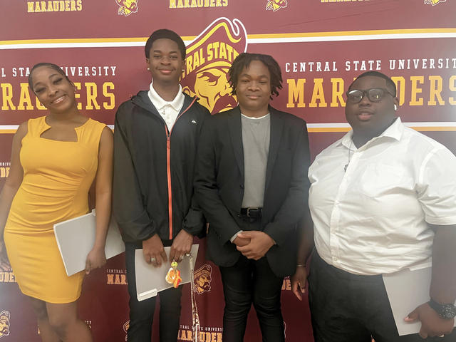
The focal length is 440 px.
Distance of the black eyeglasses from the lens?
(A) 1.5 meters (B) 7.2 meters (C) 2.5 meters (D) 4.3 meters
(A)
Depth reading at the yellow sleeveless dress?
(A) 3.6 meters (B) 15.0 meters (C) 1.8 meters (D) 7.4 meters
(C)
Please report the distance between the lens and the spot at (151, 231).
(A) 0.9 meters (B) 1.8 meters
(B)
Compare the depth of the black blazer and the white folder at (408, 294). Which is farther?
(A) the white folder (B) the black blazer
(B)
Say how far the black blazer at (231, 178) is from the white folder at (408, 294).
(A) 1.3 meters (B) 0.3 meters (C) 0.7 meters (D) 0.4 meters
(C)
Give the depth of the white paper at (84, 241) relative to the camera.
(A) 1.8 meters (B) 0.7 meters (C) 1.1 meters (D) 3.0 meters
(A)
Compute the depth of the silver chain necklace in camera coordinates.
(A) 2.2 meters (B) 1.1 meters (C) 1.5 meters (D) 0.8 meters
(C)
